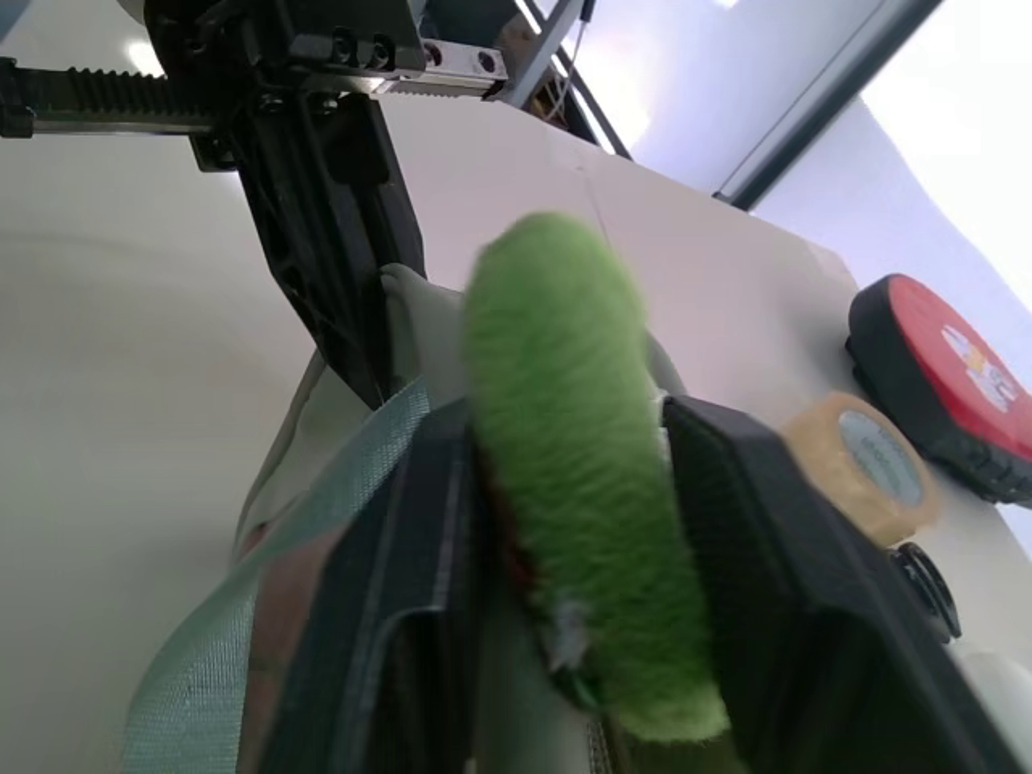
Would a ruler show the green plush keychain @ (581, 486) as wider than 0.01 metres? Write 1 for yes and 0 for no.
1
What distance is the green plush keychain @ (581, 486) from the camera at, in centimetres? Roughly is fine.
7 centimetres
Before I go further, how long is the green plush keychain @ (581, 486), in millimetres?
67 millimetres
